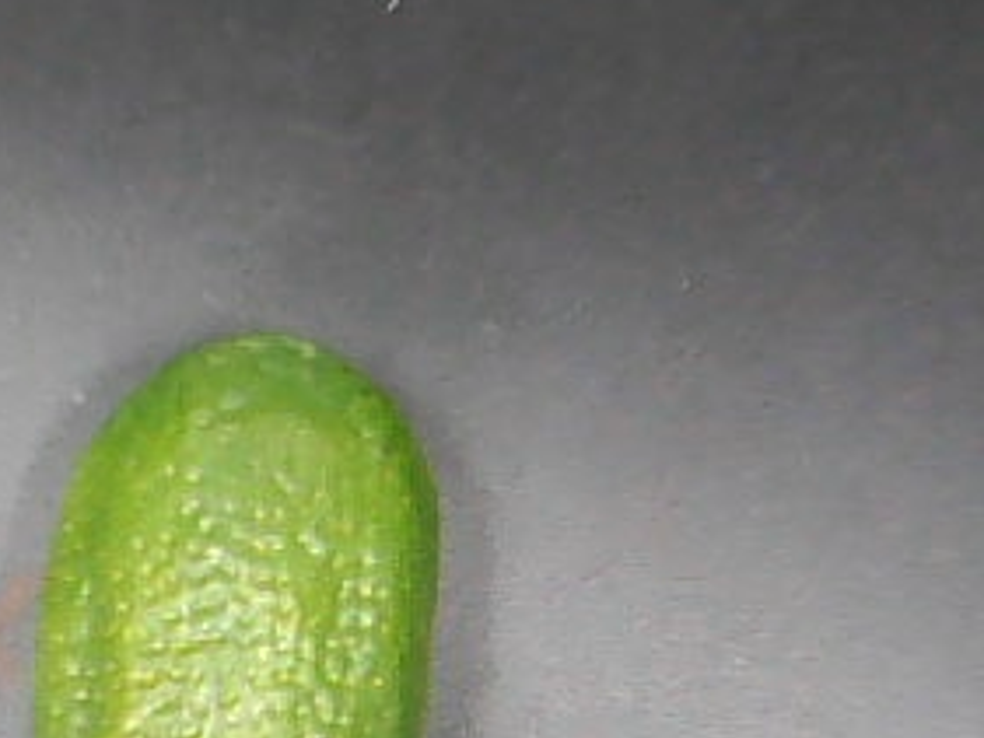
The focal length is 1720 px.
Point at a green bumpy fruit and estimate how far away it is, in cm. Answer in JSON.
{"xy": [239, 592], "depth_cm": 18.6}
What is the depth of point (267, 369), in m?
0.20
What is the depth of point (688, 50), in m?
0.24
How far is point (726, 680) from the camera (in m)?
0.23
